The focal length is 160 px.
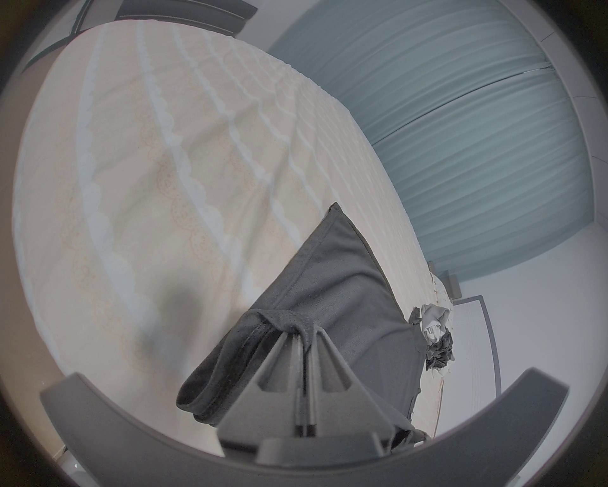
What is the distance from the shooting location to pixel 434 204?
1.258 meters

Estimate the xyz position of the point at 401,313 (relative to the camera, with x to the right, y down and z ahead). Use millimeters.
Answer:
(239, 169, 348)

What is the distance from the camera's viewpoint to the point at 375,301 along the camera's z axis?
26.2 centimetres

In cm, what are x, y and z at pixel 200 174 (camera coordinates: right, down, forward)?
(-8.8, -6.0, 12.2)

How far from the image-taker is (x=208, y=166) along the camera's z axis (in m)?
0.129

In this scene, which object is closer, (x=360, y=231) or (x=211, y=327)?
(x=211, y=327)

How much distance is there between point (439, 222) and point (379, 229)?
1.430 m

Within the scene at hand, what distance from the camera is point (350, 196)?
341mm

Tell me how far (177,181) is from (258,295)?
0.371 ft

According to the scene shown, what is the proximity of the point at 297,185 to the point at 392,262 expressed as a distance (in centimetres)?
34.8

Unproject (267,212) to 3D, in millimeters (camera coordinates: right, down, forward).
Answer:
(-36, -32, 163)

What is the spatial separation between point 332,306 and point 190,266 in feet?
0.497

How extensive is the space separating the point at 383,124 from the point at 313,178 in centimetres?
148.5

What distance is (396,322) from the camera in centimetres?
31.1

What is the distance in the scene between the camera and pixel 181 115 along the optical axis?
0.116 meters

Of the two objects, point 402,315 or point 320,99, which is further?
point 320,99

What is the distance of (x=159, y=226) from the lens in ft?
0.295

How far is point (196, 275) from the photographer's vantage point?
3.97 inches

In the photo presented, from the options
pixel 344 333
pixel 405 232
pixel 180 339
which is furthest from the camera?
pixel 405 232

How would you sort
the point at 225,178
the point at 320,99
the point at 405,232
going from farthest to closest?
the point at 405,232 > the point at 320,99 > the point at 225,178

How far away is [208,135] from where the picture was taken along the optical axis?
13.5 cm

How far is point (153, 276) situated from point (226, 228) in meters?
0.065

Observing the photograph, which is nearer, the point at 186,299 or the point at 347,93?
the point at 186,299
